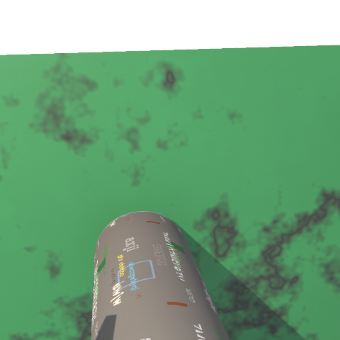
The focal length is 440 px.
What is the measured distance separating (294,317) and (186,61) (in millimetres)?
174

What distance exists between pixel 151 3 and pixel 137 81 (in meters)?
0.039

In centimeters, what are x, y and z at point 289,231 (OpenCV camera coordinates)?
(7.2, 3.7, 26.8)

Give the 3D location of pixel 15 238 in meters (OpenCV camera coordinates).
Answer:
(-0.086, 0.038, 0.245)

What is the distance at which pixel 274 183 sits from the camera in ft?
0.849

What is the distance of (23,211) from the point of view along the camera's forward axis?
24.1 centimetres

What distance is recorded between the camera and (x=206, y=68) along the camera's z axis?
236mm

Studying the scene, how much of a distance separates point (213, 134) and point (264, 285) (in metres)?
0.101

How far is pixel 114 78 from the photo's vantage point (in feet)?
0.756

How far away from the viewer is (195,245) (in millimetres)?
262

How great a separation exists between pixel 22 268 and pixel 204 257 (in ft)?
0.344

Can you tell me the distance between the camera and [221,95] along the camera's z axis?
24.1 cm

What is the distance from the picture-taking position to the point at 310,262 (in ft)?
0.905

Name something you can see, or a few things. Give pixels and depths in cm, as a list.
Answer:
- can (149,284): 16.9 cm

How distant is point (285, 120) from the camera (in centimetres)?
25.0
